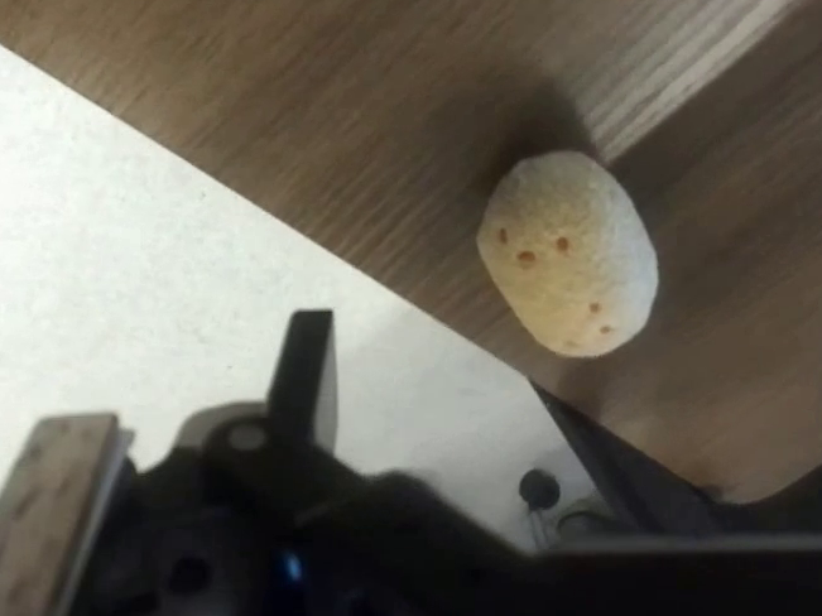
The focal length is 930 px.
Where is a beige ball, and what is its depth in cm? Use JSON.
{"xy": [566, 246], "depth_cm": 21.2}
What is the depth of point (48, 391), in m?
1.174
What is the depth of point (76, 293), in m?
1.076
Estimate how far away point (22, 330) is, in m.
1.100
